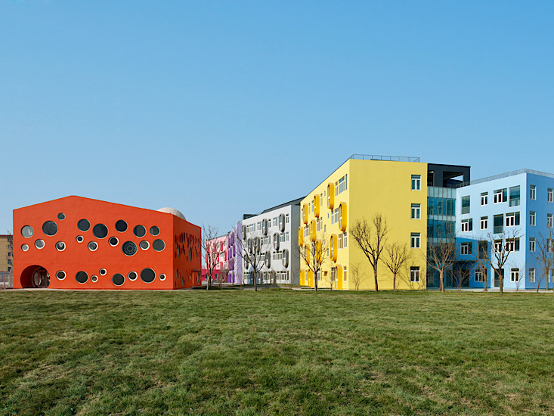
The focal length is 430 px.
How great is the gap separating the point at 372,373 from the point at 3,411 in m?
6.75

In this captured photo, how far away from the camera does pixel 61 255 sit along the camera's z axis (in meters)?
42.2

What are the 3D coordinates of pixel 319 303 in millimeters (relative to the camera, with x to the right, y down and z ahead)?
(2275, 5142, 23196)

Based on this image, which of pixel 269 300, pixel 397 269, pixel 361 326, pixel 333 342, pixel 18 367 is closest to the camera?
pixel 18 367

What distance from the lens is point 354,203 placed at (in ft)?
143

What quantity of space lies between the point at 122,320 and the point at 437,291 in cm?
3035

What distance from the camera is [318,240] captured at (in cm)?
5461

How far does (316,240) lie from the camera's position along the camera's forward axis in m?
55.6

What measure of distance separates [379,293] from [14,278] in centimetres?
3456

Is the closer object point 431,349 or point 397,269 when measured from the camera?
point 431,349

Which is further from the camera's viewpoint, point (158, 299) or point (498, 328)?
point (158, 299)

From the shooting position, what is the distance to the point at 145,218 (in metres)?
43.7

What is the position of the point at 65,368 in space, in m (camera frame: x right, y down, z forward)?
(-4.56, 3.47, 9.32)

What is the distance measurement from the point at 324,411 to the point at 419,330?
7458 mm

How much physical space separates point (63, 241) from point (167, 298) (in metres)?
21.0

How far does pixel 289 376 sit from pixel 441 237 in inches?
1695

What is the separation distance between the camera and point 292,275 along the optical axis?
67179mm

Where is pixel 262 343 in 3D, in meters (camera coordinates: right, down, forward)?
(-0.39, 3.65, 11.66)

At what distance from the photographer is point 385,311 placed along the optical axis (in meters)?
19.3

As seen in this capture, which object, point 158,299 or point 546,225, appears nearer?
point 158,299

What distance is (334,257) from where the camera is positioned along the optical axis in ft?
156

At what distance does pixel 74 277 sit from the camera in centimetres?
4218

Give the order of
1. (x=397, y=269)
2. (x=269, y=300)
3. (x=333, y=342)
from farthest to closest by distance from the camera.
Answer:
(x=397, y=269) > (x=269, y=300) > (x=333, y=342)
